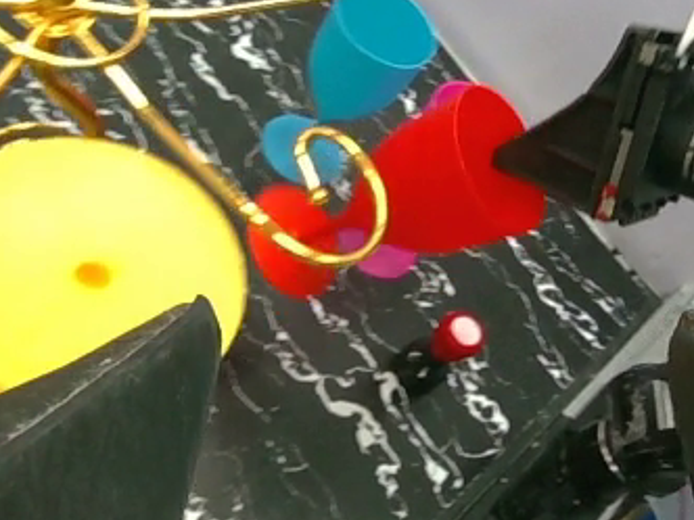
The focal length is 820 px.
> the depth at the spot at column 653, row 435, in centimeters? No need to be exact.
Approx. 56 cm.
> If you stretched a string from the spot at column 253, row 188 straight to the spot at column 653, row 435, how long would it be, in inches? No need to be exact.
Approx. 14 in.
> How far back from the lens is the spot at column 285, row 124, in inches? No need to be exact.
Approx. 28 in.
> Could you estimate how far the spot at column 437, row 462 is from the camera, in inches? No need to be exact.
Approx. 25 in.
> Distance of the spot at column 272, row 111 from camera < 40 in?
Yes.
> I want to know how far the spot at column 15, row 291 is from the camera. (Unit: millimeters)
Approx. 199 mm.
